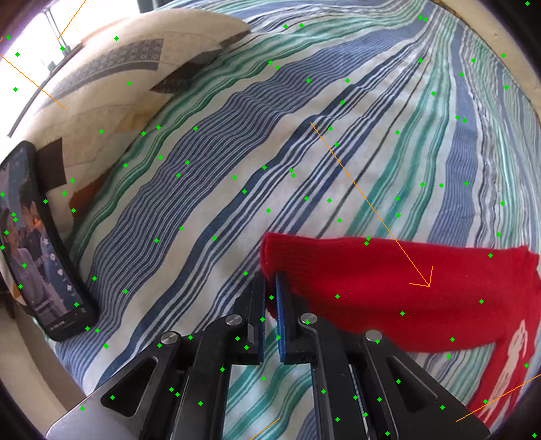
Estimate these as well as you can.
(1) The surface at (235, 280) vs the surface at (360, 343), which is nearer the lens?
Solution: surface at (360, 343)
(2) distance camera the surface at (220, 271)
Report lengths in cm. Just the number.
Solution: 12.3
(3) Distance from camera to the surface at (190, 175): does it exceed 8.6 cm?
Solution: yes
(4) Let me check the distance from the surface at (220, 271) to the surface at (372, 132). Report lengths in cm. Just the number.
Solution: 16.4
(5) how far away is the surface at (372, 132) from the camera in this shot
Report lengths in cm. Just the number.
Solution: 15.2
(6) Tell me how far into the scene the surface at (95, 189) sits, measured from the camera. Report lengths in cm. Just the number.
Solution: 13.7
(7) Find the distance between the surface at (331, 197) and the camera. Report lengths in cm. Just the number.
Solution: 13.3
